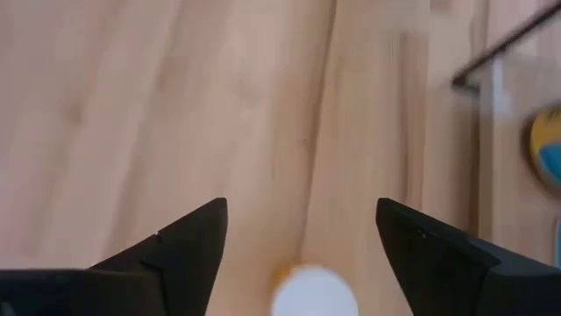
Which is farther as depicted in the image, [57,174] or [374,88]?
[374,88]

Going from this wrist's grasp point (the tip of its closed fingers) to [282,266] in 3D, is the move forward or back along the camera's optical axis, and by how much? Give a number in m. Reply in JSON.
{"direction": "forward", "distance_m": 0.107}

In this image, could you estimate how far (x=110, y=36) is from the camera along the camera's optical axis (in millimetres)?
249

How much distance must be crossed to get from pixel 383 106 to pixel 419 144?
0.046 m

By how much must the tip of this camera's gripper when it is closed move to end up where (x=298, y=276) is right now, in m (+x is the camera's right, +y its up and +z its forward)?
(0.000, -0.045, 0.043)

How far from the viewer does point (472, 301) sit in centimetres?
6.1

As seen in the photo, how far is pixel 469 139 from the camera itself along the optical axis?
257 mm

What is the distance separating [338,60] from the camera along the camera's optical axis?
26.5 cm

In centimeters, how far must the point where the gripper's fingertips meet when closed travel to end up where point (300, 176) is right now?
12.5

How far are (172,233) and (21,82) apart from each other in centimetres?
25.6

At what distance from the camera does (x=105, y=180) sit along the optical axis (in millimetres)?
217

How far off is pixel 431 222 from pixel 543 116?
0.184m

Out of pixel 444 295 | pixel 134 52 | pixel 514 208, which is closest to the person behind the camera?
pixel 444 295

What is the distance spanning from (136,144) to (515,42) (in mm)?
299

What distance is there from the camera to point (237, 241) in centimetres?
21.7

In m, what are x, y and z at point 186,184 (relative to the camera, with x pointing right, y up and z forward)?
(-0.073, -0.020, 0.223)

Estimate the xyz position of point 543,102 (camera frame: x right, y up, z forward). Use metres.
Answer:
(0.206, 0.044, 0.219)

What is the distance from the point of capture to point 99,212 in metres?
0.211

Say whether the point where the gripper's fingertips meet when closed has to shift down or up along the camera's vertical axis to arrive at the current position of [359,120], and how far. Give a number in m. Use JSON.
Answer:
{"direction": "up", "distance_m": 0.052}

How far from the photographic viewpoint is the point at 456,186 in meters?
0.245

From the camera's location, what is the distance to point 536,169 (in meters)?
0.197

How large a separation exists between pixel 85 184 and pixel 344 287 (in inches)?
7.87

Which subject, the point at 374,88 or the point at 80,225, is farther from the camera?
the point at 374,88

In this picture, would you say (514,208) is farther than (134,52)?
No

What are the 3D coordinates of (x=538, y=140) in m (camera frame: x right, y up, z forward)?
(0.176, 0.012, 0.191)

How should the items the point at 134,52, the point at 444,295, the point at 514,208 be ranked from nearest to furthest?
the point at 444,295 < the point at 514,208 < the point at 134,52

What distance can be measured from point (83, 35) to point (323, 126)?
0.225 meters
